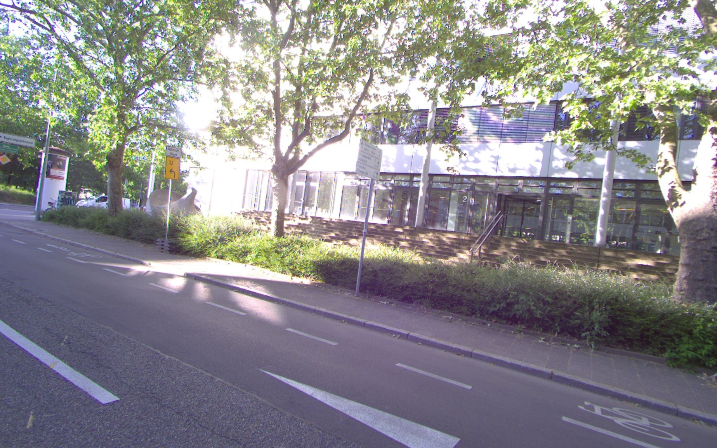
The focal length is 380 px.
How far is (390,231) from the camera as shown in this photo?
18224 millimetres

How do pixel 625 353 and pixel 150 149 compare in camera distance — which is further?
pixel 150 149

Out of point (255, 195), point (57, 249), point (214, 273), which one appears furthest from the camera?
point (255, 195)

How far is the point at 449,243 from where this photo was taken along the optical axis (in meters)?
16.3

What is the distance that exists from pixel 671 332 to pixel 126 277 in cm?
1048

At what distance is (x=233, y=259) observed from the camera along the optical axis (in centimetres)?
1188

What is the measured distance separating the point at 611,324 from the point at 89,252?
13.8m

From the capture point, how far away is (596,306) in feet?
22.6

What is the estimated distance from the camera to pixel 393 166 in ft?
77.8

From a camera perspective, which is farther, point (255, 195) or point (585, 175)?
point (255, 195)

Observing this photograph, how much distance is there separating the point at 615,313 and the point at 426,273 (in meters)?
3.82

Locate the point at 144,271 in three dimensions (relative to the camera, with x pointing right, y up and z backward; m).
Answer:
(-5.44, -1.16, -9.73)

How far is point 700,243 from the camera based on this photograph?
6.64 m

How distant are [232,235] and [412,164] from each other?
12996 millimetres

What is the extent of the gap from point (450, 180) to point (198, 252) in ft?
62.3

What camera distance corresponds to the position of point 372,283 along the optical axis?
927 cm

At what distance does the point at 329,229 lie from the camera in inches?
775

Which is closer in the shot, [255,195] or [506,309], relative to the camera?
[506,309]

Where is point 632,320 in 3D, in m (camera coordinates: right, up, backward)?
(4.70, -1.60, -6.51)

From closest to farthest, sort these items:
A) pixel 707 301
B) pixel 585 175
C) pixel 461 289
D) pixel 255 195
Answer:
pixel 707 301 → pixel 461 289 → pixel 585 175 → pixel 255 195

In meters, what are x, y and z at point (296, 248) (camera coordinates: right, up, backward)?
(-1.86, -0.70, -11.43)

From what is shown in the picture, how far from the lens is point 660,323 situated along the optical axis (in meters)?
6.33

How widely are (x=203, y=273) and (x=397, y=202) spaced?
24290 mm
